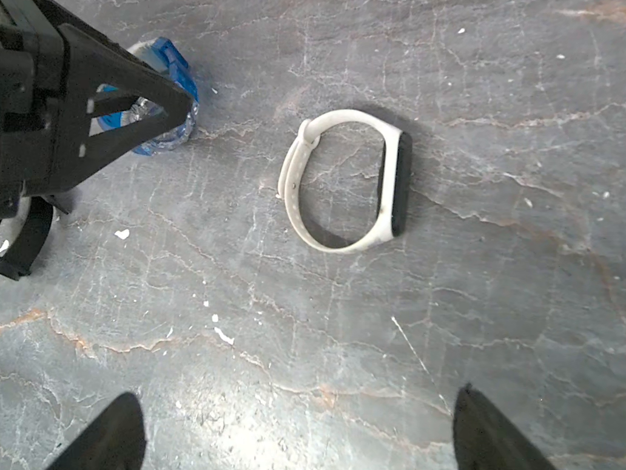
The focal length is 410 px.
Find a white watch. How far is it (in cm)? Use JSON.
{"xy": [399, 146], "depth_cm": 18.6}
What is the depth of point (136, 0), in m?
0.32
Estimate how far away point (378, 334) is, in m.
0.19
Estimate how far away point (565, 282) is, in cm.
16.4
